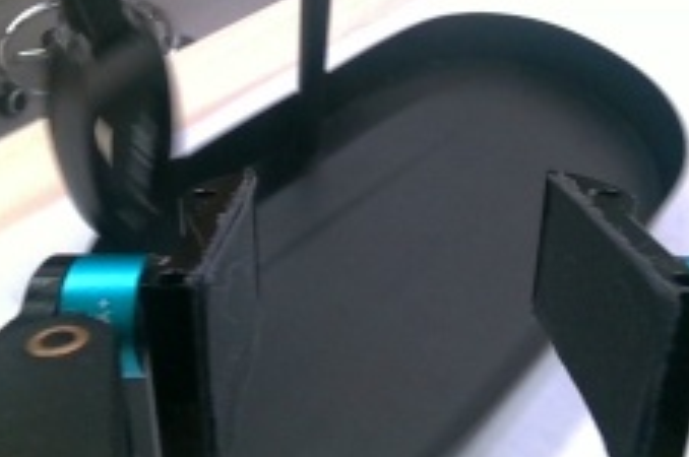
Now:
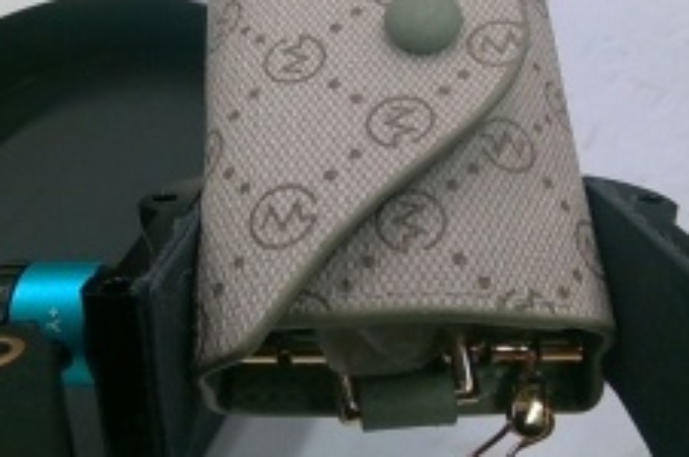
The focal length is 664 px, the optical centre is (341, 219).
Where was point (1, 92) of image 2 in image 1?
[429, 63]
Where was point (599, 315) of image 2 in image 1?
moved
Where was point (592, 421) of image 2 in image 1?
out of view
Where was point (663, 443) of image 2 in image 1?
on the gripper
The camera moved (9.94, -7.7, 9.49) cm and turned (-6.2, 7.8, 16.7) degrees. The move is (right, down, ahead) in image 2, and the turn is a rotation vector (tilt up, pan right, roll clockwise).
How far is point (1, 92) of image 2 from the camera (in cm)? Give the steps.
Same point in image 1: (429, 63)
Lens distortion: small
With the camera's turn undone = (429, 63) rotated by (6.2, -7.8, -16.7) degrees = (280, -20)
Shift in x = 280 - 1 = 279 px
Pixels from centre = 280 - 341 = -61 px
Depth = (focal length · move right - pixels from centre · move ahead) / shift = (664 · 9.94 - (-61) · 9.49) / 279 = (6600.16 - (-578.89)) / 279 = 7179.05 / 279 = 25.7 cm
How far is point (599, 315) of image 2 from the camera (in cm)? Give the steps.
Same point in image 1: it moved, so can't triangulate
Depth by eye ≈ 8.1 cm
